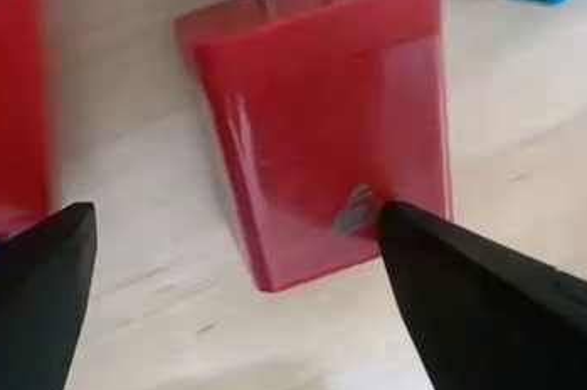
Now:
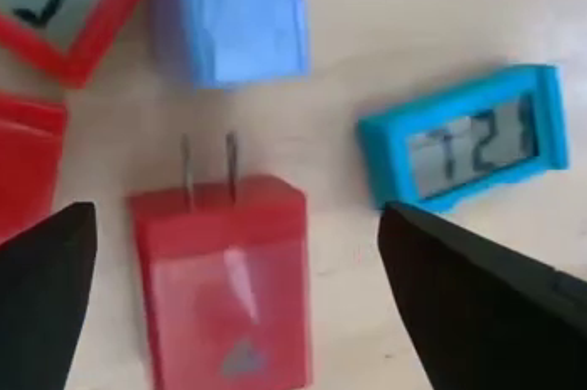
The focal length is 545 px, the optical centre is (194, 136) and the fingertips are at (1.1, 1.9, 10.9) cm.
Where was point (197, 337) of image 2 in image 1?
[298, 186]
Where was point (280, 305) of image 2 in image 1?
[405, 131]
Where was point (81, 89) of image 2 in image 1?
out of view
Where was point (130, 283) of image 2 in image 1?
[200, 132]
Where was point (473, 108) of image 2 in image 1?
out of view
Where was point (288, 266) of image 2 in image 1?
[414, 76]
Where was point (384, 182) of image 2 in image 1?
out of view
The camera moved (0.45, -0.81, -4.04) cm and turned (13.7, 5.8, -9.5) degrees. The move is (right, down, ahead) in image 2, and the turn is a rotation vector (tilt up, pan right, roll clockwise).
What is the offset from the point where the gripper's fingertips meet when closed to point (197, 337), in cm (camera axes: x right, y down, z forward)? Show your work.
Match in image 1: (298, 186)
Lens distortion: small
Corrected for the turn = (298, 186) rotated by (-13.7, -5.8, 9.5) degrees = (225, 334)
Shift in x = 225 - 197 = 28 px
Pixels from centre = 225 - 194 = 31 px
Depth = (focal length * move right - pixels from centre * move ahead) / shift = (545 * 0.45 - 31 * (-4.04)) / 28 = (245.25 - (-125.24)) / 28 = 370.49 / 28 = 13.2 cm
Right of the camera = (x - centre x) * depth / focal length = (197 - 194) * 13.2 / 545 = 0.1 cm
Down from the camera = (y - centre y) * depth / focal length = (337 - 136) * 13.2 / 545 = 4.9 cm
Offset = (right, down, depth) - fingertips = (0.1, 4.9, 13.2) - (1.1, 1.9, 10.9) = (-1.0, 3.0, 2.3) cm
Would the fingertips close on that exact spot? no
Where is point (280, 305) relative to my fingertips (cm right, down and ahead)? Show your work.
Match in image 1: (405, 131)
Lens distortion: small
Corrected for the turn = (405, 131) rotated by (-13.7, -5.8, 9.5) degrees = (337, 292)
Shift in x = 337 - 280 = 57 px
Pixels from centre = 337 - 194 = 143 px
Depth = (focal length * move right - pixels from centre * move ahead) / shift = (545 * 0.45 - 143 * (-4.04)) / 57 = (245.25 - (-577.72)) / 57 = 822.97 / 57 = 14.4 cm
Right of the camera = (x - centre x) * depth / focal length = (280 - 194) * 14.4 / 545 = 2.3 cm
Down from the camera = (y - centre y) * depth / focal length = (305 - 136) * 14.4 / 545 = 4.5 cm
Offset = (right, down, depth) - fingertips = (2.3, 4.5, 14.4) - (1.1, 1.9, 10.9) = (1.2, 2.6, 3.5) cm
Would the fingertips close on that exact spot? no
